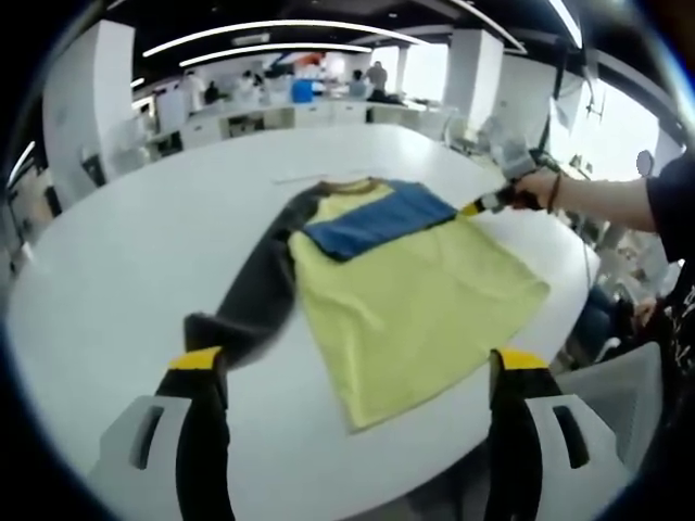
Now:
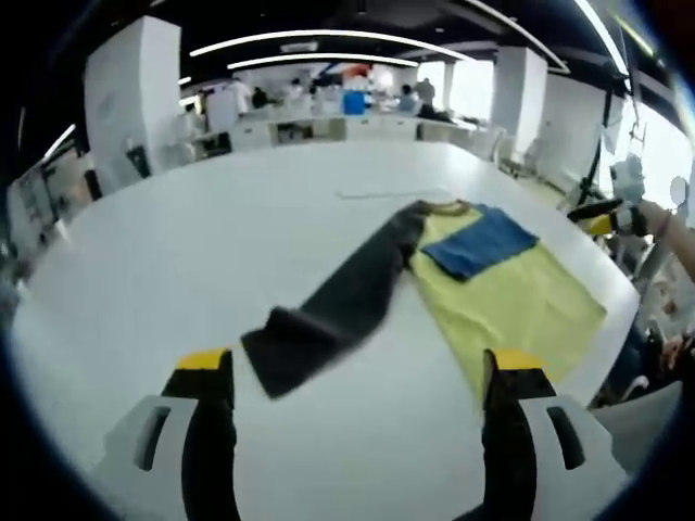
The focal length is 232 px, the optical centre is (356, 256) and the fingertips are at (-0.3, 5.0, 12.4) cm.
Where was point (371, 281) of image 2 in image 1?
[271, 270]
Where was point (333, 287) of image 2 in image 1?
[242, 282]
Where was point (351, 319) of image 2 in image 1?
[262, 309]
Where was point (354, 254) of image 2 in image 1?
[259, 243]
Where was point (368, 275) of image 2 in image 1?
[267, 263]
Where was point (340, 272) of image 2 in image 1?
[247, 265]
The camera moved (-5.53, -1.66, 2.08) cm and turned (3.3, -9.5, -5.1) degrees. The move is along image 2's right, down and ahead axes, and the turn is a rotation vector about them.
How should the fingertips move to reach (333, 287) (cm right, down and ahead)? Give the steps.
Match in image 1: (242, 282)
Lens distortion: too large to triangulate
Depth ≈ 29.1 cm
Right of the camera = (x - centre x) × depth / focal length = (333 - 356) × 29.1 / 232 = -2.9 cm
Down from the camera = (y - centre y) × depth / focal length = (287 - 256) × 29.1 / 232 = 3.9 cm
From the fingertips = (right, down, depth) - fingertips = (-2.9, 3.9, 29.1) - (-0.3, 5.0, 12.4) = (-2.6, -1.1, 16.7) cm
Between the fingers? no
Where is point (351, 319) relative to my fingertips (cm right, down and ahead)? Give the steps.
Match in image 1: (262, 309)
Lens distortion: too large to triangulate
Depth ≈ 25.5 cm
Right of the camera ≈ -0.6 cm
Down from the camera ≈ 7.2 cm
From the fingertips = (right, down, depth) - fingertips = (-0.6, 7.2, 25.5) - (-0.3, 5.0, 12.4) = (-0.3, 2.2, 13.1) cm
Between the fingers? no
